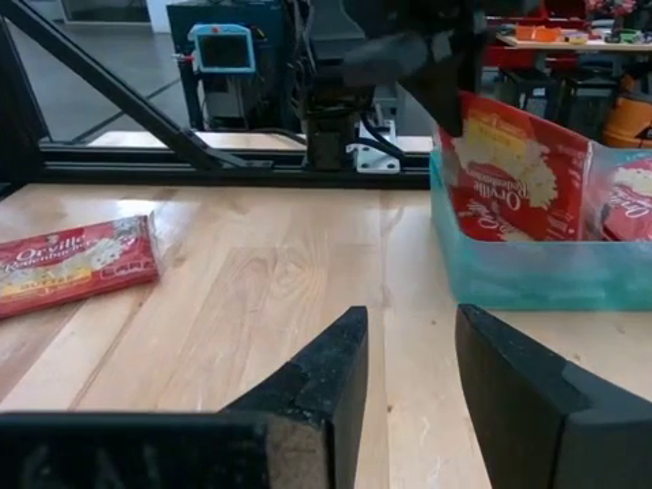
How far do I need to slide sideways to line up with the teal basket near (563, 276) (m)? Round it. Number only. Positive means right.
+0.13
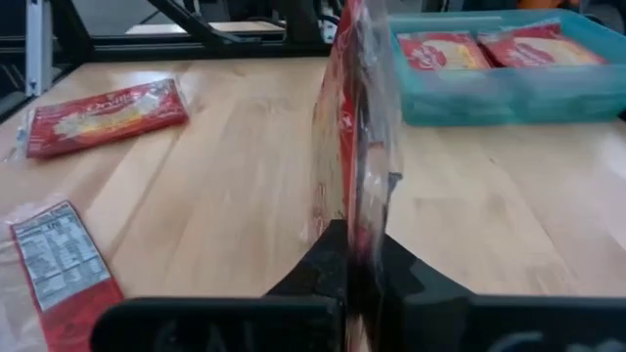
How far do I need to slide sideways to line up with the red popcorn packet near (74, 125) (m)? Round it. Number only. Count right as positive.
-0.28
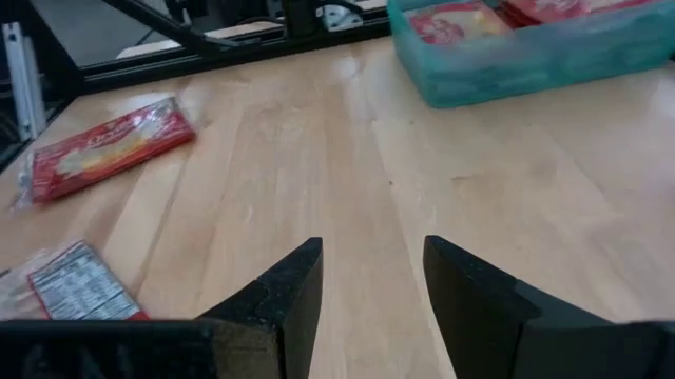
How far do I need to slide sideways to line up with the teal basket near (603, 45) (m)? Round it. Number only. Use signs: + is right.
+0.22
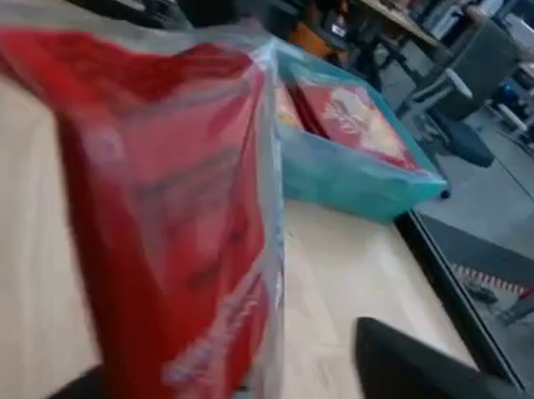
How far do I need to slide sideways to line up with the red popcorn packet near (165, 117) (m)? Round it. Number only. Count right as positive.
-0.02
